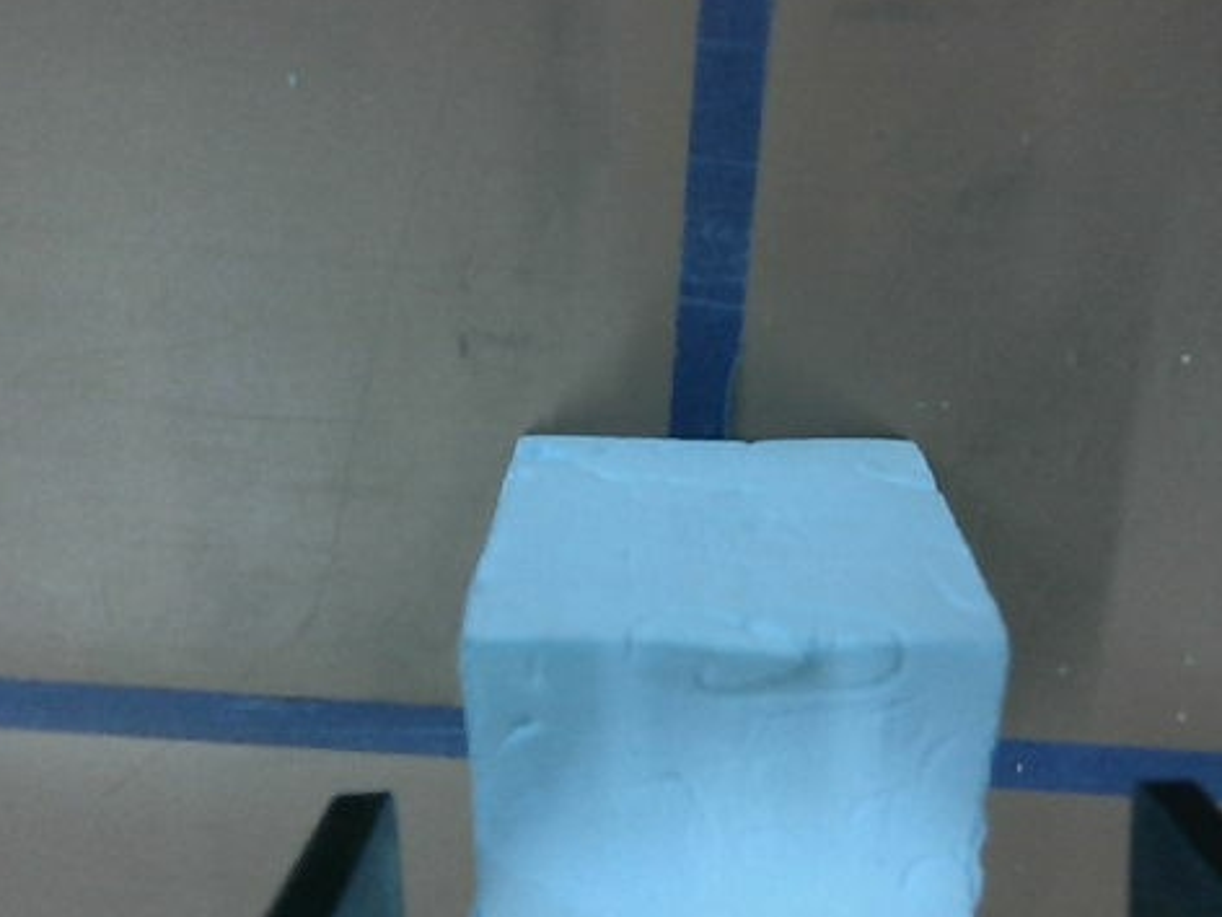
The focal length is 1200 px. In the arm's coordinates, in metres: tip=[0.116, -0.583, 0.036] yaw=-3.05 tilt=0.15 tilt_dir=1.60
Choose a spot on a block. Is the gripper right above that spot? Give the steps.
Block: pixel (726, 716)
Where the gripper would land: (756, 811)
Error right in the image: about -0.005 m
Error up in the image: about 0.028 m
Image right, in the arm's axes = (cos(yaw), sin(yaw)) = (cos(-3.05), sin(-3.05)) = (-0.996, -0.091)
Image up, in the arm's axes = (-sin(yaw), cos(yaw)) = (0.091, -0.996)
Move = error right * image right + error up * image up = -0.005 * (-0.996, -0.091) + 0.028 * (0.091, -0.996) = (0.008, -0.027) m
Goal = tip + move = (0.116, -0.583) + (0.008, -0.027) = (0.124, -0.610) m
Length of the move = sqrt(0.008^2 + (-0.027)^2) = 0.028 m
Lined up (within 0.02 m)? 0.028 >= 0.02, so no
